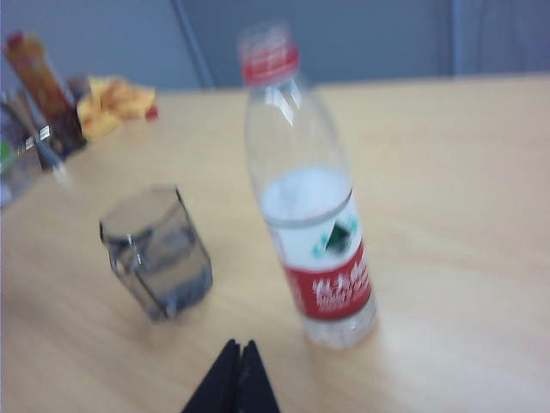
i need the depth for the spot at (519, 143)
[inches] approx. 17.7 in
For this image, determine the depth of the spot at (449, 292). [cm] approx. 32.0 cm
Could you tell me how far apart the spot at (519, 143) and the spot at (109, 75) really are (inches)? approx. 85.4 in
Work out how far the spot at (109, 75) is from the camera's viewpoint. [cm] approx. 213.9 cm
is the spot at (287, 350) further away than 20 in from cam nope
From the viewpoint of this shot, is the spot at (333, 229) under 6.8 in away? nope
